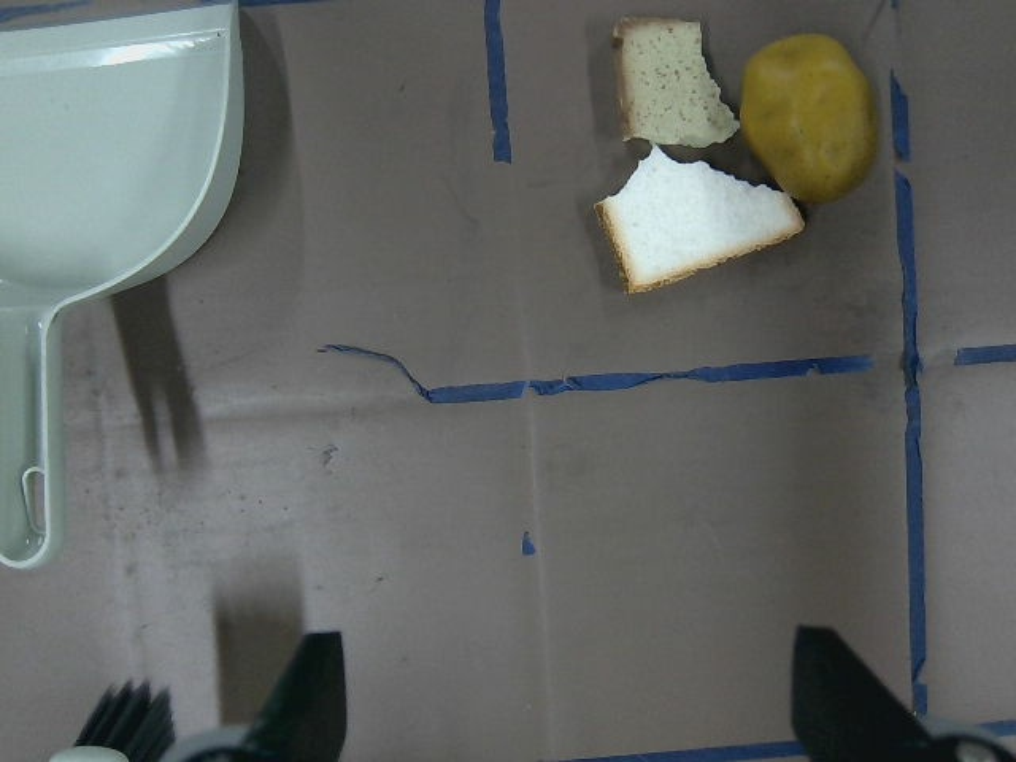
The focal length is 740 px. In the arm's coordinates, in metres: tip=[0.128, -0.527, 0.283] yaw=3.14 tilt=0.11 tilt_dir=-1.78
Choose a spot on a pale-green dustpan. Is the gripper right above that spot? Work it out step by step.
Pale-green dustpan: at (121, 110)
Going straight down, the gripper lands at: (523, 474)
Error right in the image ≈ -0.228 m
Error up in the image ≈ 0.219 m
Image right, in the arm's axes = (cos(yaw), sin(yaw)) = (cos(3.14), sin(3.14)) = (-1.000, 0.002)
Image up, in the arm's axes = (-sin(yaw), cos(yaw)) = (-0.002, -1.000)
Move = error right * image right + error up * image up = -0.228 * (-1.000, 0.002) + 0.219 * (-0.002, -1.000) = (0.228, -0.219) m
New position = tip + move = (0.128, -0.527) + (0.228, -0.219) = (0.356, -0.746) m
Distance to move = sqrt(0.228^2 + (-0.219)^2) = 0.316 m
Lined up (within 0.02 m)? 0.316 >= 0.02, so no
